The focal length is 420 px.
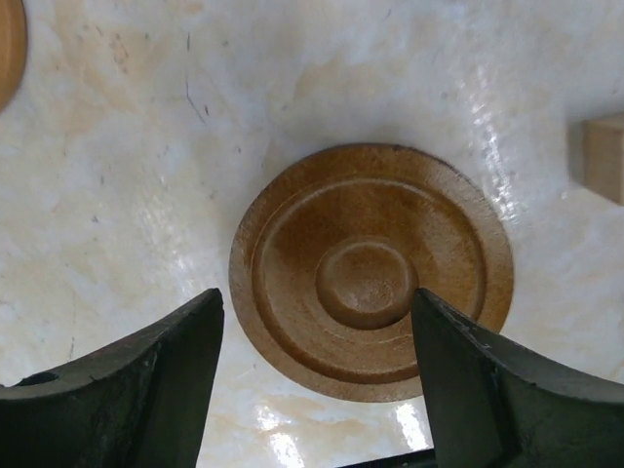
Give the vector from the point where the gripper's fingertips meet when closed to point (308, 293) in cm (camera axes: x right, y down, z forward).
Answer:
(-0.3, 0.3, 2.2)

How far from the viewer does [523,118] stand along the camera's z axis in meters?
0.144

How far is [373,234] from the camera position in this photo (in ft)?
0.521

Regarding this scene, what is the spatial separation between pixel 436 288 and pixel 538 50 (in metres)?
0.090

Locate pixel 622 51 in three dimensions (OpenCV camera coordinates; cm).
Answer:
(10.2, -6.0, 13.3)

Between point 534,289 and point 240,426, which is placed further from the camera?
point 240,426

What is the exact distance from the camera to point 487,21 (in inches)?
5.34

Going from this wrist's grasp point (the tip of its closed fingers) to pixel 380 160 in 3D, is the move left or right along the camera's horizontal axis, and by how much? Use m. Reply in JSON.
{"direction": "right", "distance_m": 0.023}

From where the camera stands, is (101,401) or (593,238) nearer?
(101,401)

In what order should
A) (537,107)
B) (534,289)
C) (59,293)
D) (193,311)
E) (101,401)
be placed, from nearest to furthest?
1. (101,401)
2. (193,311)
3. (537,107)
4. (534,289)
5. (59,293)

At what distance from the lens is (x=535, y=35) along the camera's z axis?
135 millimetres

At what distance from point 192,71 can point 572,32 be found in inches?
5.11

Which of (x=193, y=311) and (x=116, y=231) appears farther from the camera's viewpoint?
(x=116, y=231)

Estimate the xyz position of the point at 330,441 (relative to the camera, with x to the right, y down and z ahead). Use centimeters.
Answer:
(0.9, 10.2, 20.5)

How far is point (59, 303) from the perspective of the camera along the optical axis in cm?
19.7

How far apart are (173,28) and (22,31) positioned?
0.056 m

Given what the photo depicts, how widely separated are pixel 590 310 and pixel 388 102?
0.382ft

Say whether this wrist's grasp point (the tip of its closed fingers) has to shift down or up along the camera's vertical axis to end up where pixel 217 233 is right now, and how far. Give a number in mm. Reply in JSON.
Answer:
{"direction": "up", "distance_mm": 22}

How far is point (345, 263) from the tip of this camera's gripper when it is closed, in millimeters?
21

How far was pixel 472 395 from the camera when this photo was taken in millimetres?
86

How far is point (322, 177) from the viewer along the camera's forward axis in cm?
15.7

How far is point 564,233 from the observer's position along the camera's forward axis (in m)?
0.156

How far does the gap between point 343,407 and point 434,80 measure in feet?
0.484

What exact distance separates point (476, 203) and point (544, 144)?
0.031m

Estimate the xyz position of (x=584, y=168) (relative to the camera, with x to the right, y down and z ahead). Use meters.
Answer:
(0.097, -0.023, 0.146)

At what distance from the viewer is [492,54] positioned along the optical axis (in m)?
0.139

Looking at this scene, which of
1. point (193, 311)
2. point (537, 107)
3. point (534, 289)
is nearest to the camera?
point (193, 311)
